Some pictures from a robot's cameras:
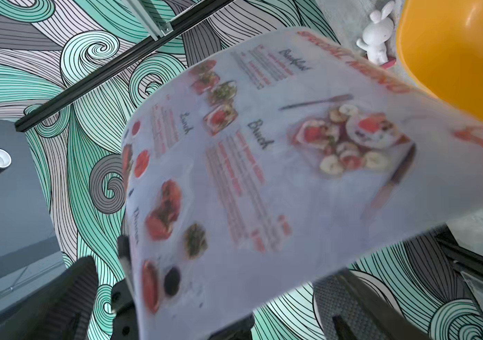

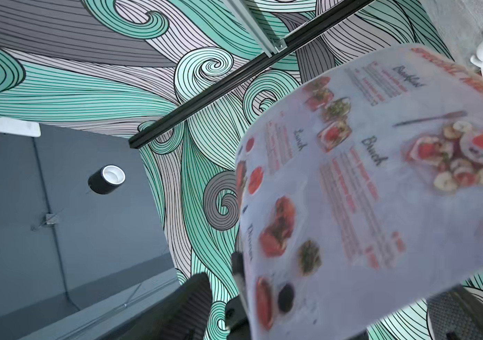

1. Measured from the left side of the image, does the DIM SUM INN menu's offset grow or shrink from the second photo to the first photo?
shrink
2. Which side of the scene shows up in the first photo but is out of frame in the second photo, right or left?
right
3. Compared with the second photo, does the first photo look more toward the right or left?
right
